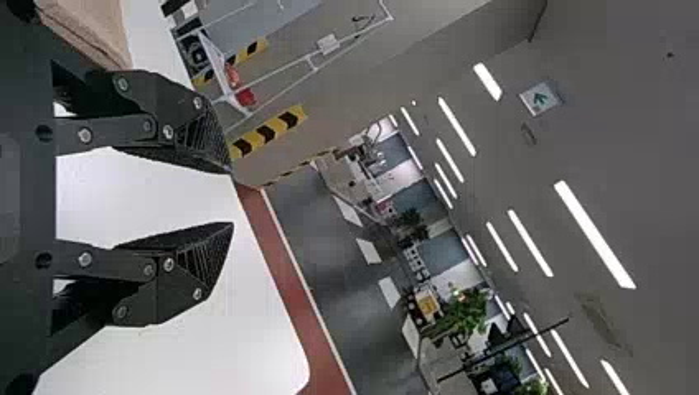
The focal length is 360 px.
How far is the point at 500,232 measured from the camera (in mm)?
7813

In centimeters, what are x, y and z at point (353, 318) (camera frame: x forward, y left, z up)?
(415.7, 1.5, -142.8)

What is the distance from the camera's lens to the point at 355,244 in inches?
260.82

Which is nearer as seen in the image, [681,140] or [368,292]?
[681,140]

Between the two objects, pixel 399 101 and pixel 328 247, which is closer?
pixel 399 101

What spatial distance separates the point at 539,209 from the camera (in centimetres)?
492.0

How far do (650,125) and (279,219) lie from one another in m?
2.992

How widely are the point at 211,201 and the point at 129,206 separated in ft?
0.606

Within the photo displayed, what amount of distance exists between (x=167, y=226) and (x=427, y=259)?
14.930 m

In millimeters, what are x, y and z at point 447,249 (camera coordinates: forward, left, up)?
(14690, -3804, -2197)

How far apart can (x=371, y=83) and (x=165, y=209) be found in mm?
2228

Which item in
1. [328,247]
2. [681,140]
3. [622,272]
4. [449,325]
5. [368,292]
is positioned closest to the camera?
[681,140]

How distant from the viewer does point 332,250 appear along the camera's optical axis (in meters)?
4.833

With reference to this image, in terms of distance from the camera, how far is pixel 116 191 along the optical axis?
1.349 feet

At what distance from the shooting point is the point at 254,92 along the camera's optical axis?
2500 mm

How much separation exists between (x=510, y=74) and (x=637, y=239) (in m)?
1.951

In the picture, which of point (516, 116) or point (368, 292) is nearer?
point (516, 116)

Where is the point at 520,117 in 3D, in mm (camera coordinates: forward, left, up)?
(4019, -1863, 885)

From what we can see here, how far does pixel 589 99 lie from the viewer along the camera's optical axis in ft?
8.935

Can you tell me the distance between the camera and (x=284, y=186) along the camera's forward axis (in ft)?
13.944

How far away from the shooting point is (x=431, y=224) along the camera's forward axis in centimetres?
1468.2

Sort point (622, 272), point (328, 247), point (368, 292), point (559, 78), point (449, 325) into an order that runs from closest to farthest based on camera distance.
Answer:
1. point (559, 78)
2. point (622, 272)
3. point (328, 247)
4. point (368, 292)
5. point (449, 325)

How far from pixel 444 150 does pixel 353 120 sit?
618.8 centimetres
